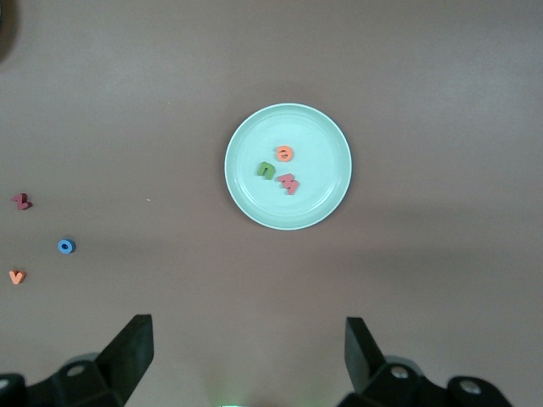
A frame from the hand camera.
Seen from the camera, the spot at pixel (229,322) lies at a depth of sixty-one centimetres.
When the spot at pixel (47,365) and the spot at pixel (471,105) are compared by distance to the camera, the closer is the spot at pixel (471,105).
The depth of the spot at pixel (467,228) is fifty-six centimetres.
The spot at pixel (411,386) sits ten centimetres from the camera.
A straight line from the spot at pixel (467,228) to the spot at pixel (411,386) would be fifty-four centimetres long.
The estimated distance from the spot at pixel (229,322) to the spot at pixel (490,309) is forty-eight centimetres.
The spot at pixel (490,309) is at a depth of fifty-nine centimetres.
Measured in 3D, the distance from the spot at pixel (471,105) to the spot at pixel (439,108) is five centimetres.
